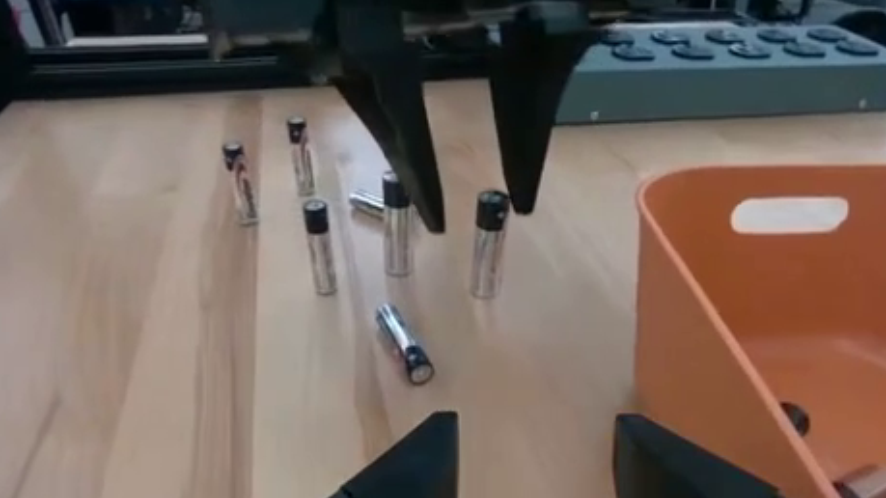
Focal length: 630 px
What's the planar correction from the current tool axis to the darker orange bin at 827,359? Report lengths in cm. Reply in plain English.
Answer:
Aligning the claw with the darker orange bin at 827,359 in the end effector's frame takes 13.2 cm to the right and 4.8 cm down.
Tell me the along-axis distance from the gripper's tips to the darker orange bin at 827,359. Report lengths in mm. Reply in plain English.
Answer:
Moving straight along its axis, the tool tip reaches the level of the darker orange bin at 827,359 after 139 mm.
